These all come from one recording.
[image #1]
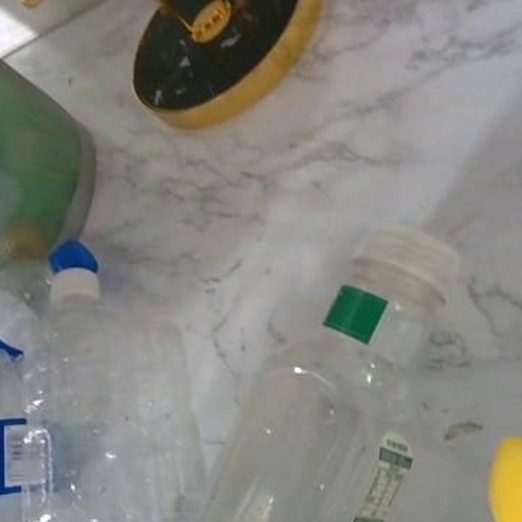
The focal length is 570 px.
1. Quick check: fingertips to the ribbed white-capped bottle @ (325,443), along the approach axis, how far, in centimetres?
8.4 centimetres from the fingertips.
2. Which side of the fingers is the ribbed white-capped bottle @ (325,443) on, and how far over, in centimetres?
Best guess: 4.0 centimetres right.
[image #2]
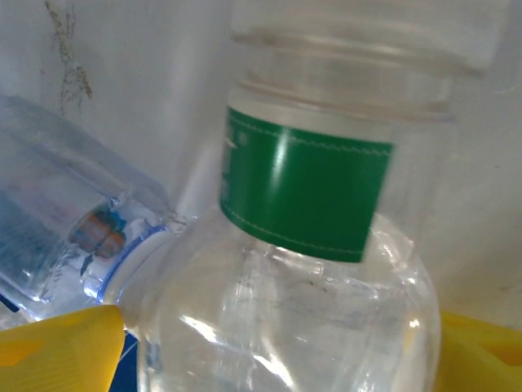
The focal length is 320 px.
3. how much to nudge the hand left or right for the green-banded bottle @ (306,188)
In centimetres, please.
Probably 0.9 centimetres right.
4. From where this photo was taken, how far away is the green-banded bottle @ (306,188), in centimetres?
7.1 centimetres from the camera.
